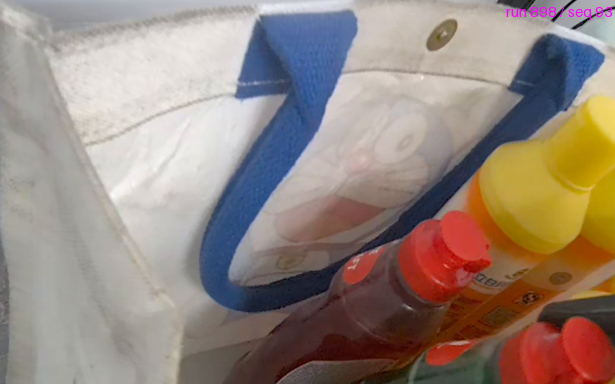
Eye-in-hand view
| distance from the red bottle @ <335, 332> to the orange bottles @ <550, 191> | 0.110 metres |
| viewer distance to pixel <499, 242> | 0.249 metres |
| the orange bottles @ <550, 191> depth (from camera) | 0.237 metres |
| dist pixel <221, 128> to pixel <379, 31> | 0.067 metres |
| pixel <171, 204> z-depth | 0.200 metres |
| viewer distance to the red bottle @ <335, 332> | 0.234 metres |
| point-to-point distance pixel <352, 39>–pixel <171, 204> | 0.082 metres |
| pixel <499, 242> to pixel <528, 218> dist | 0.017 metres |
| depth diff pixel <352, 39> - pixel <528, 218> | -0.056 metres |
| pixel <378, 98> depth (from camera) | 0.237 metres |
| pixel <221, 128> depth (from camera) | 0.188 metres |
